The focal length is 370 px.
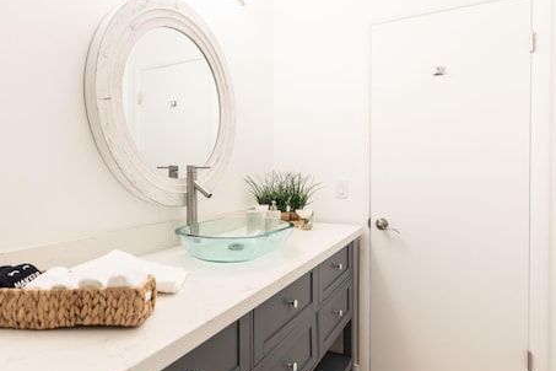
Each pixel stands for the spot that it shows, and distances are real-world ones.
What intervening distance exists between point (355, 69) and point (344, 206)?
0.78m

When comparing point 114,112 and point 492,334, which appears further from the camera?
point 492,334

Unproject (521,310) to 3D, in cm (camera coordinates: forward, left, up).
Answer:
(186, -110, -57)

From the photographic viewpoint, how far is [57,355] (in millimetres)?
631

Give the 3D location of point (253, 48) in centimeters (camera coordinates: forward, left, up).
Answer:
(213, 15, 79)

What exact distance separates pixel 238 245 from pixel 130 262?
0.39m

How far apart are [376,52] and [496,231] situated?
1075mm

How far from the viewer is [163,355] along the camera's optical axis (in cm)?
68

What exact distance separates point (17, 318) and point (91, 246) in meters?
0.45

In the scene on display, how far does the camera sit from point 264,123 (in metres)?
2.26

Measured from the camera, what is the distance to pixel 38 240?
1016 millimetres

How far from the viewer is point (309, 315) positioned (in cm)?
146

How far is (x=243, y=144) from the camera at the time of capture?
6.73 ft

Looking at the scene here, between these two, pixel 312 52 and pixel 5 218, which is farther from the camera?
pixel 312 52

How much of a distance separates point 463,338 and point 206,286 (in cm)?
151

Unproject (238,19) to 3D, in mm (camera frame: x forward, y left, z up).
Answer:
(1981, 220, 903)

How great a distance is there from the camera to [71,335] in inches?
27.9

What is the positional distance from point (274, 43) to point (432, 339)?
1.90 metres

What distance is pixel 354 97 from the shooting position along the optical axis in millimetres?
2137

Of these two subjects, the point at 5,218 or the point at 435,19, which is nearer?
the point at 5,218

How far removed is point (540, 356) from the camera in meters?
1.83

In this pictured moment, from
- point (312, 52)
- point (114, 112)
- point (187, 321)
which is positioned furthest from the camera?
point (312, 52)

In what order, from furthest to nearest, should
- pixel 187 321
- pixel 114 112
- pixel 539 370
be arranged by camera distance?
pixel 539 370 → pixel 114 112 → pixel 187 321
